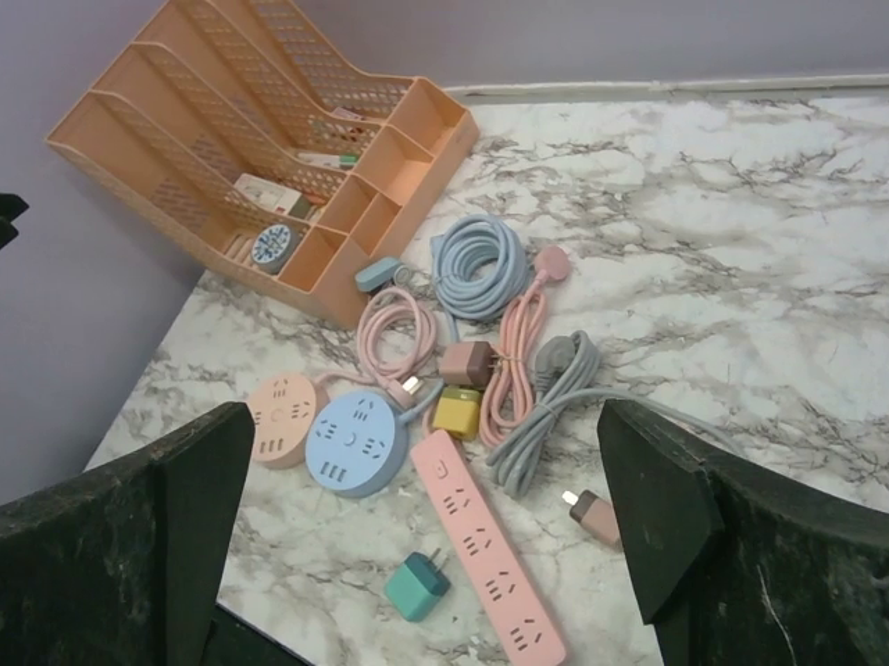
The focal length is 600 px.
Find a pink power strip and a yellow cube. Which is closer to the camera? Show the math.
Pink power strip: pixel (517, 613), depth ≈ 48.0 cm
Yellow cube: pixel (456, 412), depth ≈ 58.9 cm
Comparison: 48.0 < 58.9
Answer: pink power strip
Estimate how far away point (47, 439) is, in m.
0.811
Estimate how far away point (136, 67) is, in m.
0.741
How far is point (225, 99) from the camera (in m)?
0.757
